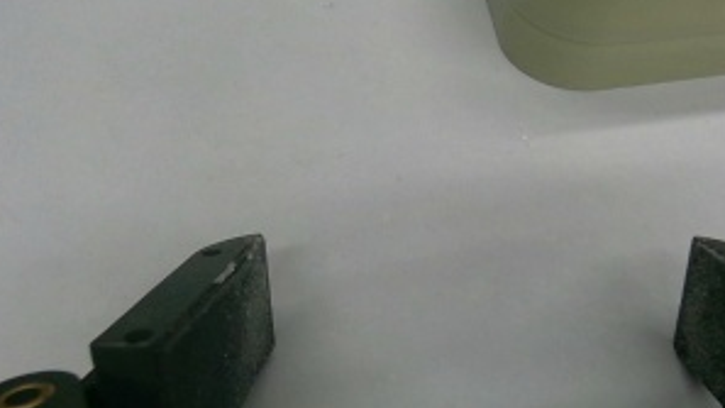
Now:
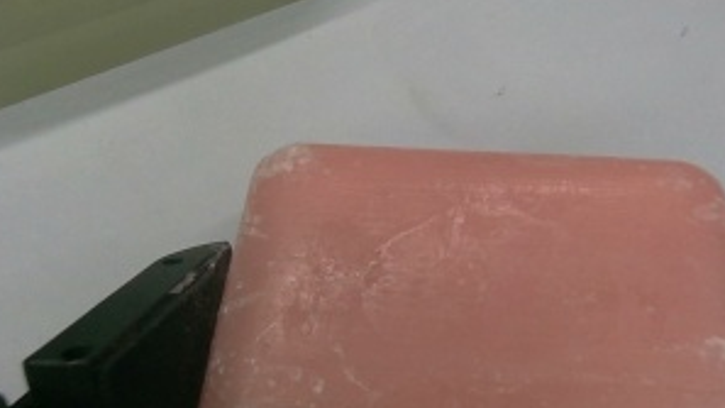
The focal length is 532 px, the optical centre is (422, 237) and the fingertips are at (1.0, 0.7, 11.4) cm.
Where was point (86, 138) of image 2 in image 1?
[709, 133]
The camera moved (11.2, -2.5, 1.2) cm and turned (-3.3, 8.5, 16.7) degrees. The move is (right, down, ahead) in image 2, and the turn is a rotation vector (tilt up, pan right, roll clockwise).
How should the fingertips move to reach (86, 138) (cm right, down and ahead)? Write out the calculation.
Same point in image 1: (709, 133)
Lens distortion: small
Corrected for the turn = (709, 133) rotated by (3.3, -8.5, -16.7) degrees = (575, 44)
Parallax in x = 575 − 86 = 489 px
Pixels from centre = 575 − 422 = 153 px
Depth = (focal length × move right − pixels from centre × move ahead) ÷ parallax = (532 × 11.2 − 153 × 1.2) ÷ 489 = (5958.4 − 183.6) ÷ 489 = 5774.8 ÷ 489 = 11.8 cm
Right of the camera = (x − centre x) × depth ÷ focal length = (86 − 422) × 11.8 ÷ 532 = -7.5 cm
Down from the camera = (y − centre y) × depth ÷ focal length = (138 − 237) × 11.8 ÷ 532 = -2.2 cm
From the fingertips = (right, down, depth) − fingertips = (-7.5, -2.2, 11.8) − (1.0, 0.7, 11.4) = (-8.5, -2.9, 0.4) cm
Between the fingers? no
